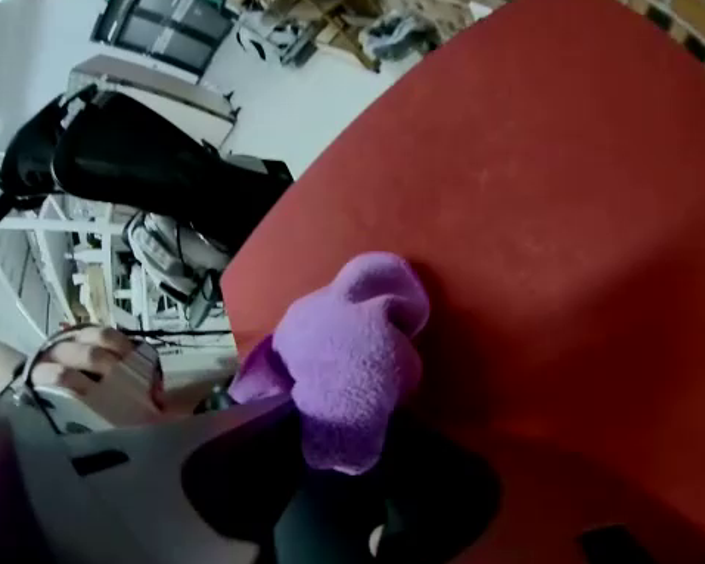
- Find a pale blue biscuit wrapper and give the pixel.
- Not in this picture.
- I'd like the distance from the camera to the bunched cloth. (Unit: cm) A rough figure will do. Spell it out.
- Eight centimetres.
